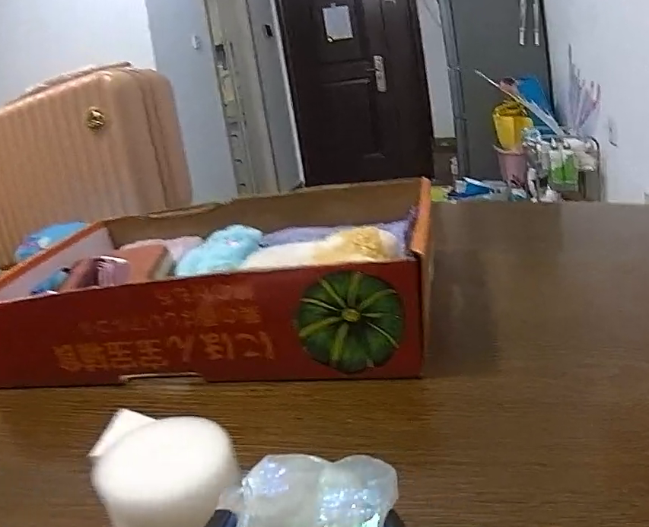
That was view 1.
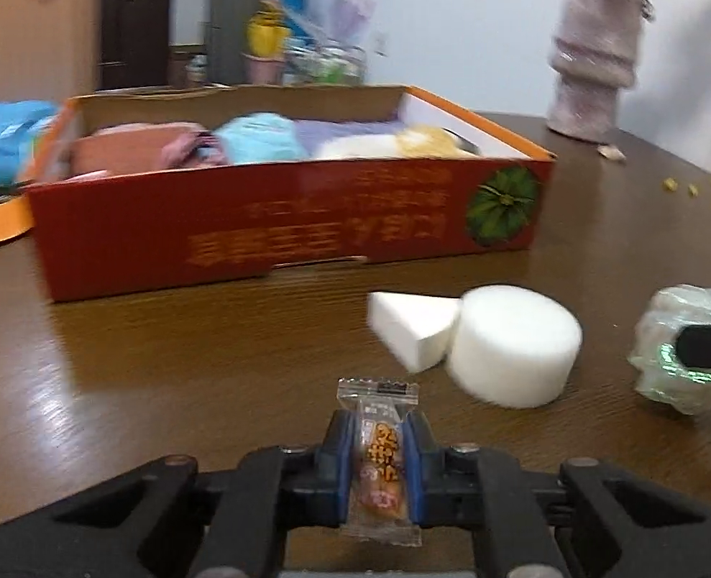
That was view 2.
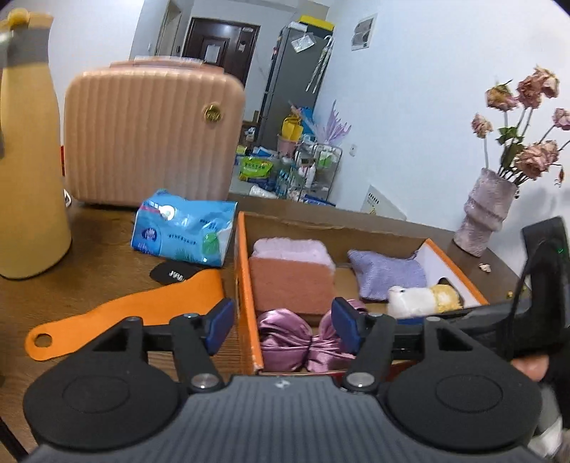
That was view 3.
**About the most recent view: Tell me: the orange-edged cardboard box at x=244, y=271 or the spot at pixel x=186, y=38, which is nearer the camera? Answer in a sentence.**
Of the two, the orange-edged cardboard box at x=244, y=271 and the spot at pixel x=186, y=38, the one nearest the camera is the orange-edged cardboard box at x=244, y=271.

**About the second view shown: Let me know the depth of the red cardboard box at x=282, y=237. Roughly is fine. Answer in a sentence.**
The red cardboard box at x=282, y=237 has a depth from the camera of 1 ft.

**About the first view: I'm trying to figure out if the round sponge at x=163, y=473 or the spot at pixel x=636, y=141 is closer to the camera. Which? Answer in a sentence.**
Of the round sponge at x=163, y=473 and the spot at pixel x=636, y=141, the lower depth value goes to the round sponge at x=163, y=473.

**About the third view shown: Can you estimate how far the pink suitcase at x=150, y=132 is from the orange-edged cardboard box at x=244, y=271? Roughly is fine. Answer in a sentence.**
The segment joining the orange-edged cardboard box at x=244, y=271 and the pink suitcase at x=150, y=132 has a length of 1 ft.

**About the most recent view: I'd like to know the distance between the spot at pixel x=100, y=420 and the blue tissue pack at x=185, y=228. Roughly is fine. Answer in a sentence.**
The spot at pixel x=100, y=420 and the blue tissue pack at x=185, y=228 are 1 ft apart.

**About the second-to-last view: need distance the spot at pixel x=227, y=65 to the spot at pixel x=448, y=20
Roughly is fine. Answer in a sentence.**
distance from the spot at pixel x=227, y=65 to the spot at pixel x=448, y=20 is roughly 6 ft

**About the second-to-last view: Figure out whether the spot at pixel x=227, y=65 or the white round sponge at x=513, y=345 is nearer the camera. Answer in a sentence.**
Weighing the white round sponge at x=513, y=345 against the spot at pixel x=227, y=65 for camera distance, the nearer is the white round sponge at x=513, y=345.

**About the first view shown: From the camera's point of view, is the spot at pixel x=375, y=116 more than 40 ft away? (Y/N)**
N.

